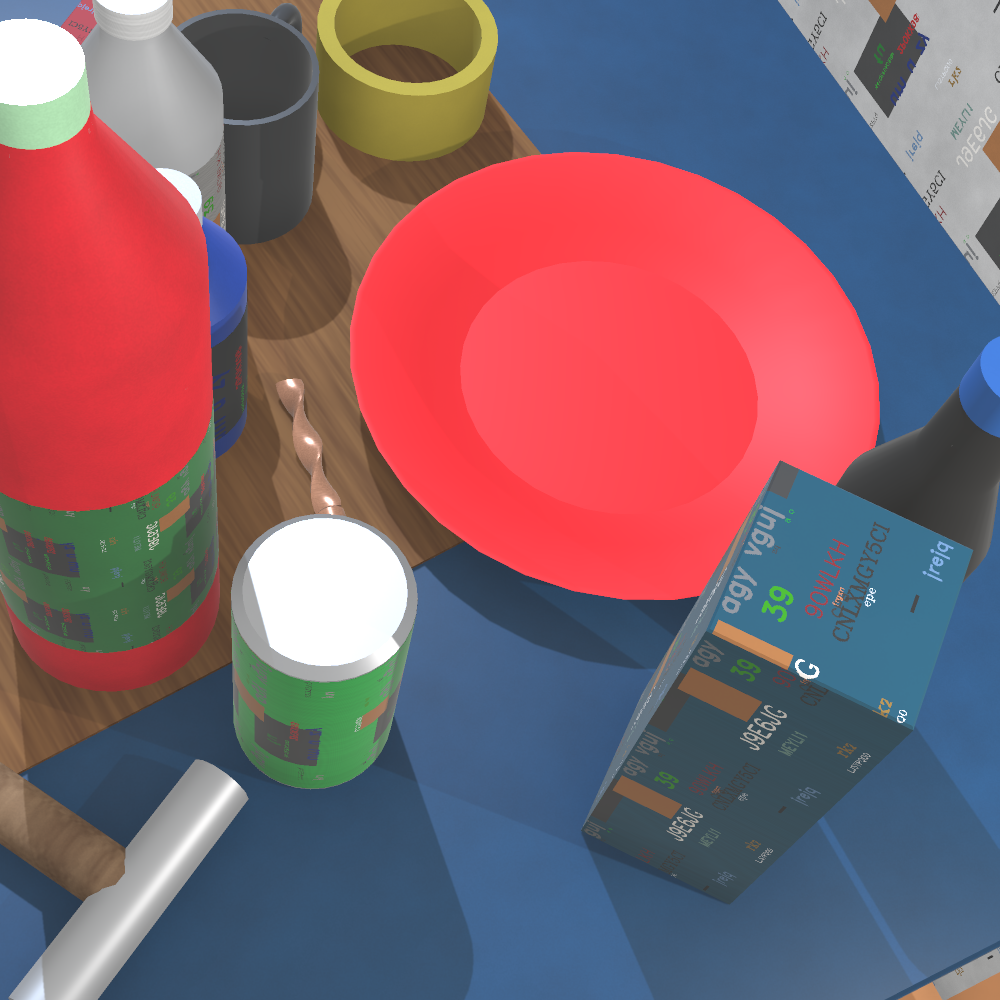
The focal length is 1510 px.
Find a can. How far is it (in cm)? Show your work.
Location: (319, 647)
Opposite edges: (232, 651), (407, 651)
Apparent size = 407 − 232 = 175 px
Real size ≈ 6.3 cm
Distance = focal length × real size / apparent size = 1510 × 6.3 / 175 = 54.4 cm
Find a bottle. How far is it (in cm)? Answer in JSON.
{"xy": [99, 386], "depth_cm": 43.8}
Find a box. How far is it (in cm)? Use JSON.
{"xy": [780, 684], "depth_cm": 46.4}
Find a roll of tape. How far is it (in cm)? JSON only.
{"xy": [398, 106], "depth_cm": 75.9}
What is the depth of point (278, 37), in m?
0.721
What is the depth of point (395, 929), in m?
0.599
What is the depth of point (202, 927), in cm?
58.9
